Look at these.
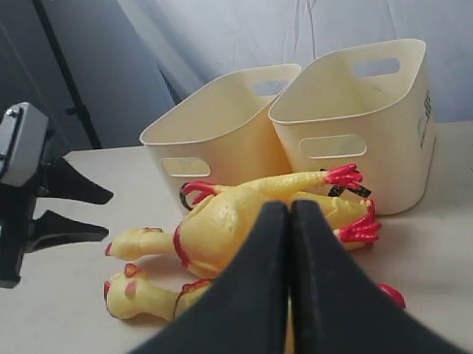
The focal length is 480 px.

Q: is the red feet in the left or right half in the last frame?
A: Right.
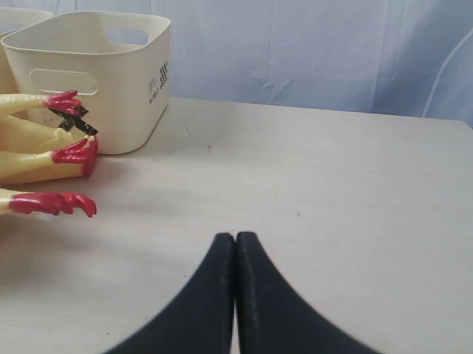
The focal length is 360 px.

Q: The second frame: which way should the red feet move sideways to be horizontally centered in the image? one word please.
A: Right.
